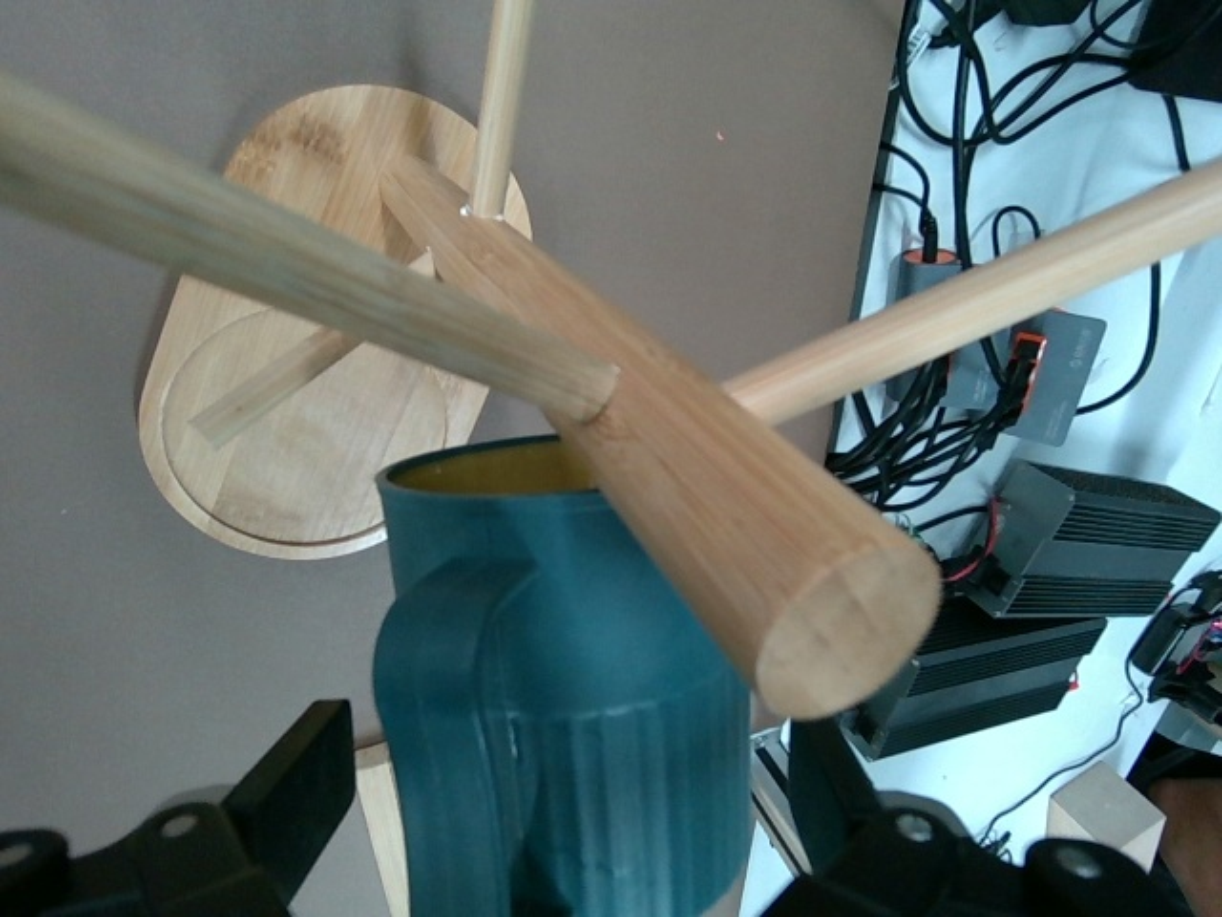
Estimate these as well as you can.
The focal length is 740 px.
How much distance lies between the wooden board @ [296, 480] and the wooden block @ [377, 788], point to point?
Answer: approximately 0.221 m
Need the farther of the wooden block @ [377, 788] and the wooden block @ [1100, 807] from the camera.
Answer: the wooden block @ [1100, 807]
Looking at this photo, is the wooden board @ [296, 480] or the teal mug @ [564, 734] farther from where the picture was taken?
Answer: the wooden board
